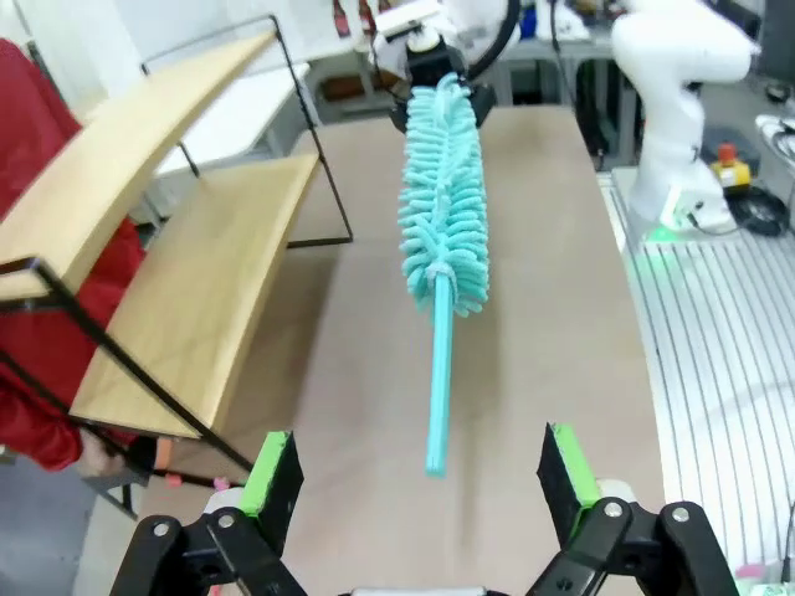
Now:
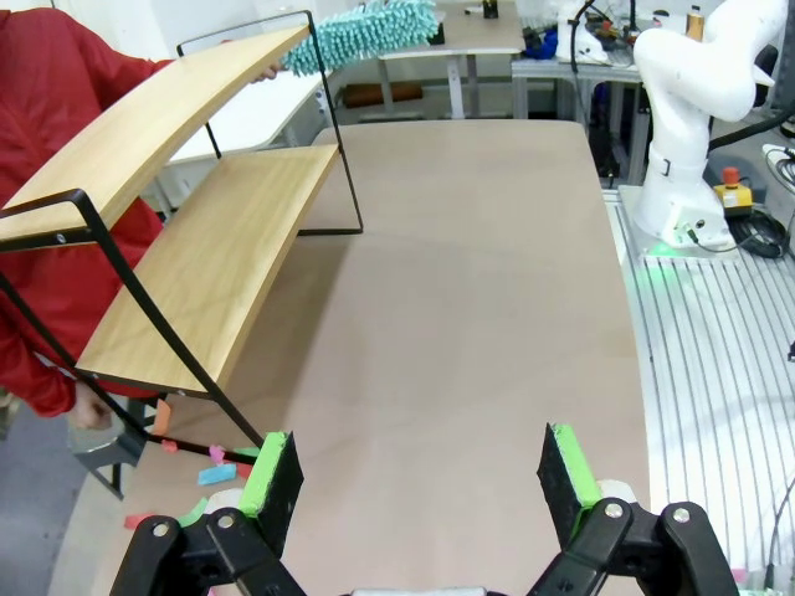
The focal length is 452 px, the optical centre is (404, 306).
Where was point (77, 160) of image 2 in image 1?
[42, 208]
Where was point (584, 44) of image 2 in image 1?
[564, 21]
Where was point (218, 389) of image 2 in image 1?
[212, 433]
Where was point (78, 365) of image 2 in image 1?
[72, 412]
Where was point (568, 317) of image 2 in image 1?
[571, 319]
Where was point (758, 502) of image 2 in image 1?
[772, 493]
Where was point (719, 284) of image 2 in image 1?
[722, 268]
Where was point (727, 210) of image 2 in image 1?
[726, 189]
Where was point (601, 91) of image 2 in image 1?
[585, 68]
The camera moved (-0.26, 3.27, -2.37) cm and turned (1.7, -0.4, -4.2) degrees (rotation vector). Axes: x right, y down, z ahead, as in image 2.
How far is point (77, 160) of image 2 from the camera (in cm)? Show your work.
Match in image 1: (42, 208)
Lens distortion: too large to triangulate
Estimated depth ~ 29.4 cm
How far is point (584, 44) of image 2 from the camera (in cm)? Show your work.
Match in image 1: (564, 21)
Lens distortion: too large to triangulate
Estimated depth ~ 152.5 cm
